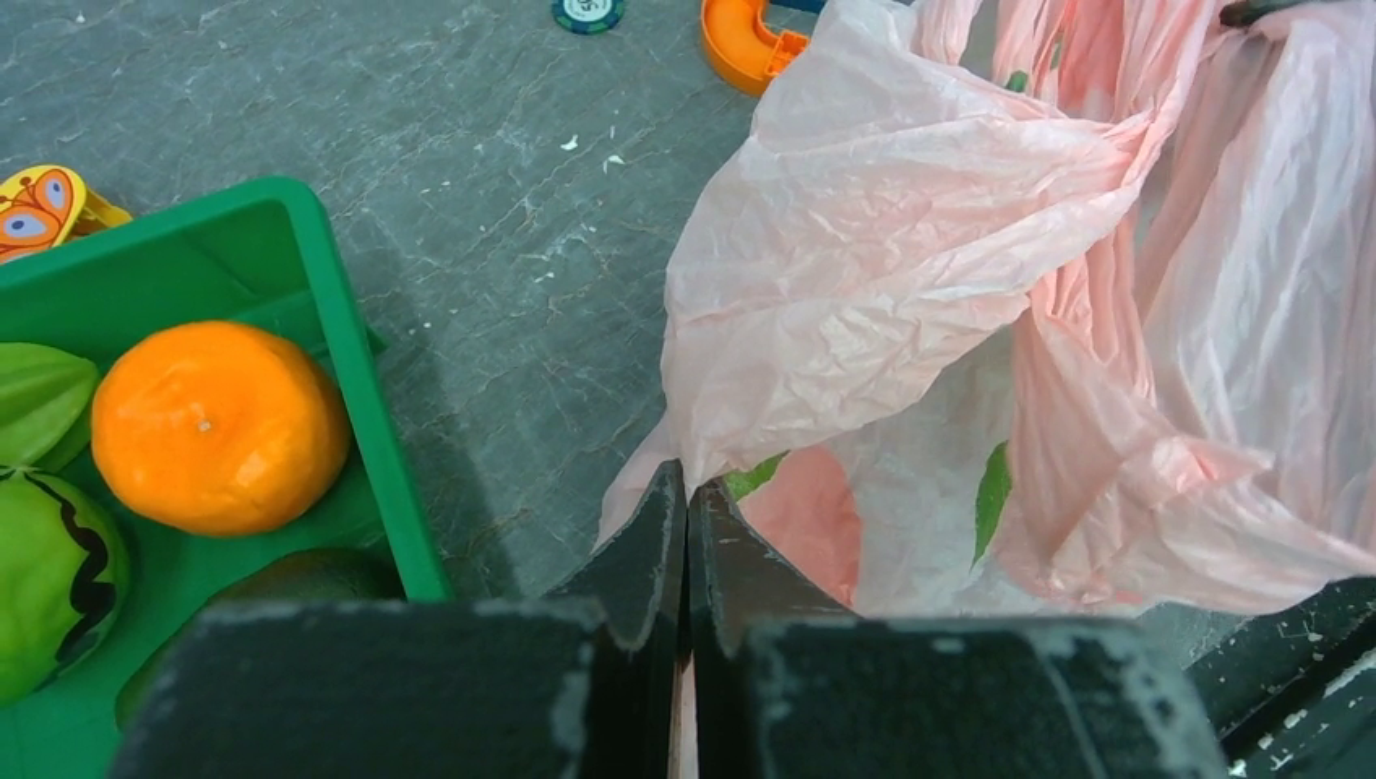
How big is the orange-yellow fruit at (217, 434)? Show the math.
True size ≈ 7.4 cm
Edge pixels: (186, 529), (253, 329)
Apparent size = √((253 − 186)² + (529 − 329)²) = 211 px
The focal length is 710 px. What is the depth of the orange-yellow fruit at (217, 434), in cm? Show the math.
Depth = focal length × true size ÷ apparent size = 710 × 7.4 ÷ 211 = 24.9 cm
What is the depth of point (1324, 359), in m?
0.114
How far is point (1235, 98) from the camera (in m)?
0.129
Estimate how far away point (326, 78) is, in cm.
36.7
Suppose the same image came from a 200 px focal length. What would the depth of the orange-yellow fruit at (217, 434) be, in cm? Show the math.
Depth = focal length × true size ÷ apparent size = 200 × 7.4 ÷ 211 = 7.0 cm
